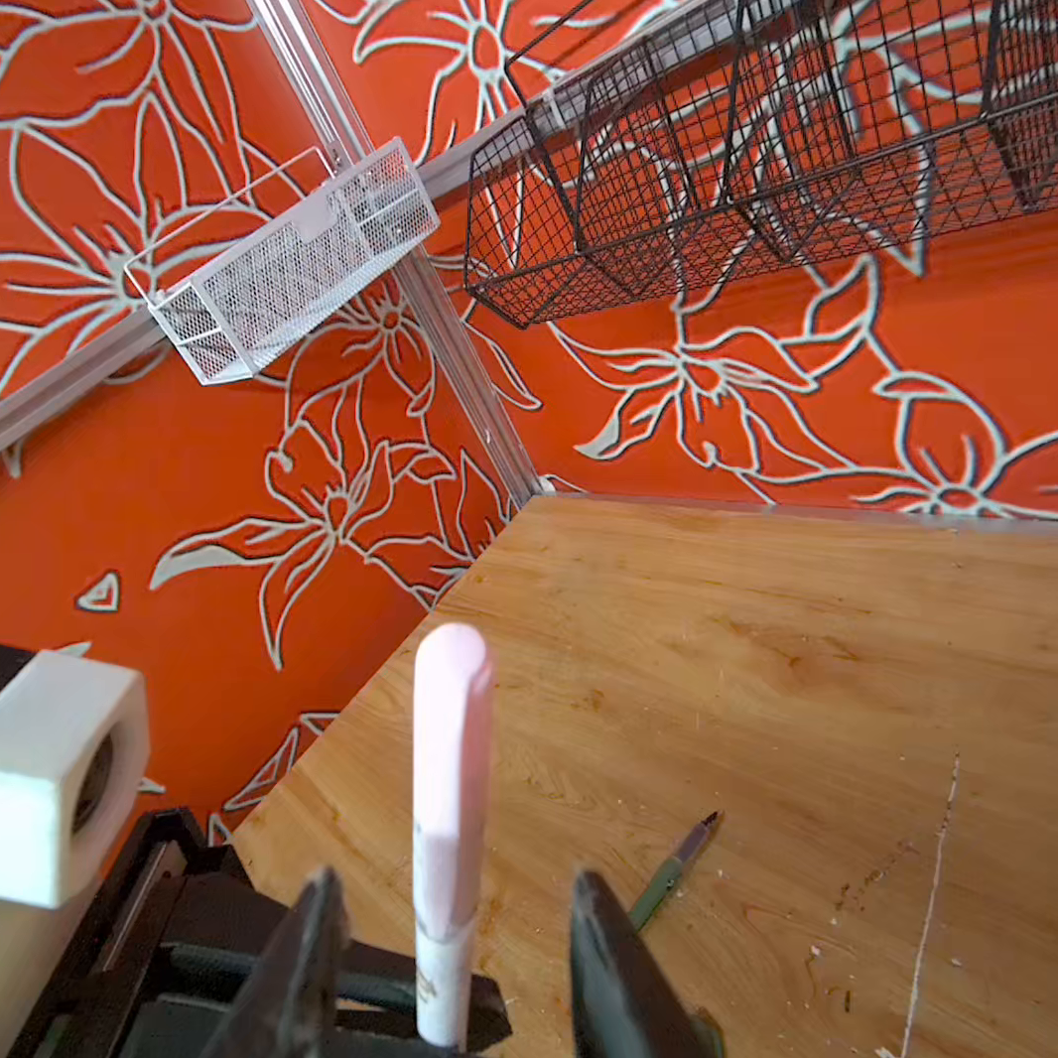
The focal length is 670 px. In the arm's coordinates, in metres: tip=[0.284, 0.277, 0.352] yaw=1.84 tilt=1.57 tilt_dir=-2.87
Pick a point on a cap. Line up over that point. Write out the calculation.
Cap: at (452, 755)
Spot straight below the gripper: below the image
Offset right in the image ≈ 0.006 m
Offset up in the image ≈ 0.017 m
Image right, in the arm's axes = (cos(yaw), sin(yaw)) = (cos(1.84), sin(1.84)) = (-0.266, 0.964)
Image up, in the arm's axes = (-sin(yaw), cos(yaw)) = (-0.964, -0.266)
Move = offset right × image right + offset up × image up = 0.006 × (-0.266, 0.964) + 0.017 × (-0.964, -0.266) = (-0.018, 0.001) m
Goal = tip + move = (0.284, 0.277) + (-0.018, 0.001) = (0.266, 0.278) m
Length of the move = √((-0.018)² + 0.001²) = 0.018 m
Lined up before moving (within 0.02 m)? 0.018 < 0.02, so yes
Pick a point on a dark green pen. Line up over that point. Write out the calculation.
Dark green pen: at (671, 874)
Spot straight below the gripper: below the image
Offset right in the image ≈ -0.017 m
Offset up in the image ≈ 0.221 m
Image right, in the arm's axes = (cos(yaw), sin(yaw)) = (cos(1.84), sin(1.84)) = (-0.266, 0.964)
Image up, in the arm's axes = (-sin(yaw), cos(yaw)) = (-0.964, -0.266)
Move = offset right × image right + offset up × image up = -0.017 × (-0.266, 0.964) + 0.221 × (-0.964, -0.266) = (-0.209, -0.075) m
Goal = tip + move = (0.284, 0.277) + (-0.209, -0.075) = (0.075, 0.202) m
Length of the move = √((-0.209)² + (-0.075)²) = 0.222 m
Lined up before moving (within 0.02 m)? 0.222 ≥ 0.02, so no
